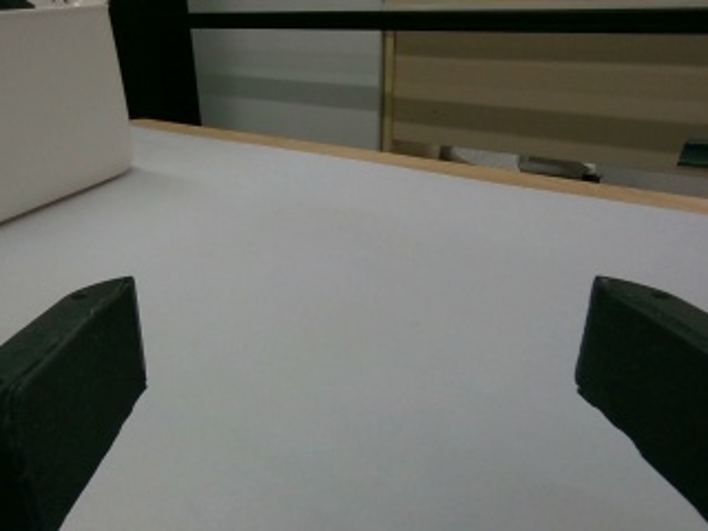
Measured from the camera, the closer of the spot at pixel (381, 279) and the spot at pixel (264, 87) is the spot at pixel (381, 279).
The depth of the spot at pixel (638, 248) is 0.322m.
Taking depth into account, the spot at pixel (381, 279) and the spot at pixel (288, 319) are 0.065m apart.
Between the spot at pixel (288, 319) and the spot at pixel (582, 151), the object deeper in the scene is the spot at pixel (582, 151).
The z-distance from the camera to the spot at pixel (180, 337) is 0.240m.
The spot at pixel (647, 162) lies at roughly 1.300m from the camera.
